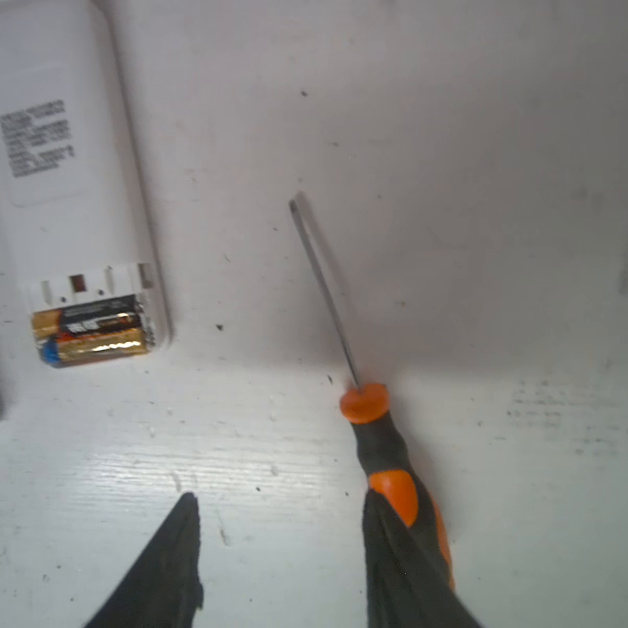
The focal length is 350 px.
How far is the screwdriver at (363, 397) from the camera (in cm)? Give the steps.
Actual size: about 1.9 cm
Endpoints: (340, 408), (387, 388)
Size in the image = sqrt((387 - 340)^2 + (408 - 388)^2) = 51 px
Distance = focal length * actual size / size in the image = 350 * 1.9 / 51 = 13.0 cm
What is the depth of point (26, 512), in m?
0.16
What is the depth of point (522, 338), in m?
0.14
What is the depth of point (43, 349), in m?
0.14
